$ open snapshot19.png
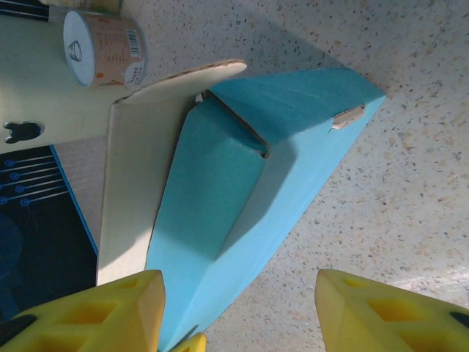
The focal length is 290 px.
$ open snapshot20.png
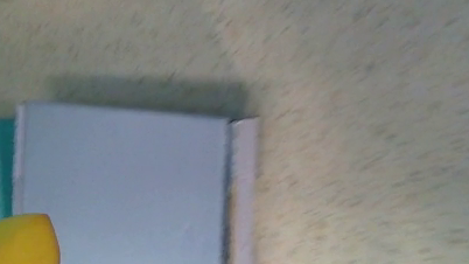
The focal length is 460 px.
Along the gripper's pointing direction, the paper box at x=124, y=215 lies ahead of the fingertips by 0.161m.
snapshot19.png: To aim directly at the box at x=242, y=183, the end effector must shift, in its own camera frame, up.
